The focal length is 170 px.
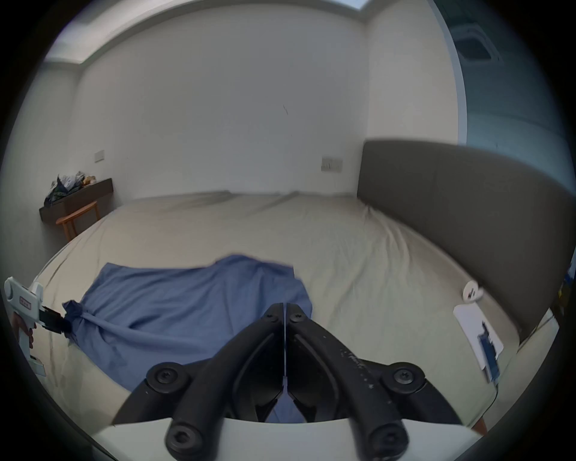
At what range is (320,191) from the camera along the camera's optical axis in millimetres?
1346

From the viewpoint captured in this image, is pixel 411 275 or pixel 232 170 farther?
pixel 232 170

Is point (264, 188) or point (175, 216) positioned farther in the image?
point (264, 188)

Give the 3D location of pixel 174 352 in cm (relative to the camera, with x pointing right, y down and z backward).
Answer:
(-20.9, 22.4, -21.5)

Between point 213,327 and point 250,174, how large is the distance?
3.677ft

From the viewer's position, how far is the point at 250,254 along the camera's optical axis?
0.528 meters

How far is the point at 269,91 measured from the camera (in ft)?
3.133

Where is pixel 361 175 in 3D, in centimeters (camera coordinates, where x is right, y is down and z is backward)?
(59.1, -44.7, -123.9)

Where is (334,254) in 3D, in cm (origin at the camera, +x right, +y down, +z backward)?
(15.5, 7.9, -54.9)

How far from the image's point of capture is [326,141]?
1.172 meters

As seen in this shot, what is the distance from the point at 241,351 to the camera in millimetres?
59

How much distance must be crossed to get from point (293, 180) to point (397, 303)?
3.663 ft

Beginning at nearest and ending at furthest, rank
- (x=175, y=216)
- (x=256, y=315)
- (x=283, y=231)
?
1. (x=256, y=315)
2. (x=283, y=231)
3. (x=175, y=216)

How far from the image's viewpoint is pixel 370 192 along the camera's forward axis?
114.4 centimetres

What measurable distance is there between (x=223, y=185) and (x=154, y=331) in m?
1.142

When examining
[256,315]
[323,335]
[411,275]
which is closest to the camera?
[323,335]

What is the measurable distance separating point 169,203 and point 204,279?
0.895 metres

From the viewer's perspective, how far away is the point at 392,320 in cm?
30.3

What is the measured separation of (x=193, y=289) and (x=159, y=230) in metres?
0.467

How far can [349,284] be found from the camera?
41.9cm

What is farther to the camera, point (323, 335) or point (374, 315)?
point (374, 315)

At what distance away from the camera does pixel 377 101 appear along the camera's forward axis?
93.8cm

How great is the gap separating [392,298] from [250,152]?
1.205m
